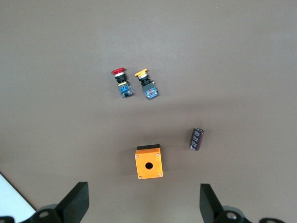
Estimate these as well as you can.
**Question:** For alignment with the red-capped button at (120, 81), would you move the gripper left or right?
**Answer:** Left.

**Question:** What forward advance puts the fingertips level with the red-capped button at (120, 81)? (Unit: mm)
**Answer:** 374 millimetres.

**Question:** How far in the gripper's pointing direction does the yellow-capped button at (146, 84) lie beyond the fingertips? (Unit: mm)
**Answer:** 377 millimetres.

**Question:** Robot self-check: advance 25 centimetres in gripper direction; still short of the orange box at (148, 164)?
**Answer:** Yes.

